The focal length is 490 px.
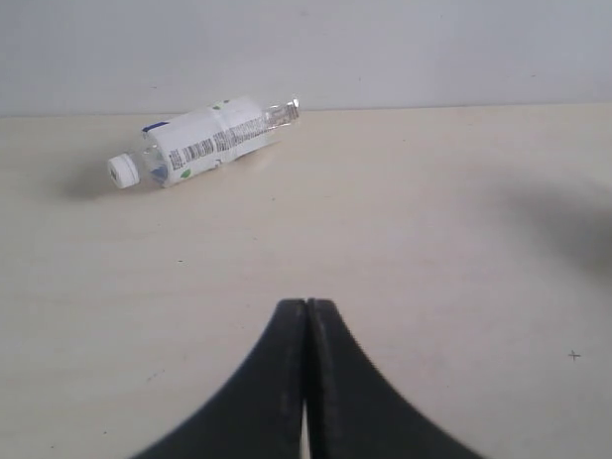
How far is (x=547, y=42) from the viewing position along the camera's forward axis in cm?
63.0

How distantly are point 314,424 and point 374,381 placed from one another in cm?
1.9

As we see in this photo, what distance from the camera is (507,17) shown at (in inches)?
23.35

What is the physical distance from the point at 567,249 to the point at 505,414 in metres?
0.206

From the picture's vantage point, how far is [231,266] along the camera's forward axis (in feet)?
1.410

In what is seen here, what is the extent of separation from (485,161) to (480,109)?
129mm

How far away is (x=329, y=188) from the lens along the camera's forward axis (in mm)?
521

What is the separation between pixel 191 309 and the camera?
394 mm

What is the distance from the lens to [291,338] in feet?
0.313

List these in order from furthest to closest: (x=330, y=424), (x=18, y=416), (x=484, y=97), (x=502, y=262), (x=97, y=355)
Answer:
1. (x=484, y=97)
2. (x=502, y=262)
3. (x=97, y=355)
4. (x=18, y=416)
5. (x=330, y=424)

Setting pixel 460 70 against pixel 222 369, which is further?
pixel 460 70

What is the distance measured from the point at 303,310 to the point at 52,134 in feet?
1.769

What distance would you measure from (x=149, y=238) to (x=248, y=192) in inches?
4.39

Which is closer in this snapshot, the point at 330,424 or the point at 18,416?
the point at 330,424

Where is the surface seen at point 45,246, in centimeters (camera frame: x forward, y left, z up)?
(42.9, 22.6, -1.4)

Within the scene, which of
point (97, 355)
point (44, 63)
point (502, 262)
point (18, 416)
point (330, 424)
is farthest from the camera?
point (44, 63)

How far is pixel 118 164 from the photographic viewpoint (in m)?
0.453

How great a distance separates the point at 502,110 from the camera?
0.681 meters

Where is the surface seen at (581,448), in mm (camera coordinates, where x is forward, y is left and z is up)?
(341, -186, -148)

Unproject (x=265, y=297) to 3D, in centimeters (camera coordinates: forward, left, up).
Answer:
(40.8, 3.4, -5.7)

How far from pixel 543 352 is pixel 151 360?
0.985ft

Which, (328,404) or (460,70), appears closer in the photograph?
(328,404)

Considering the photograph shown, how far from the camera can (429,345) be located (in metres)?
0.389
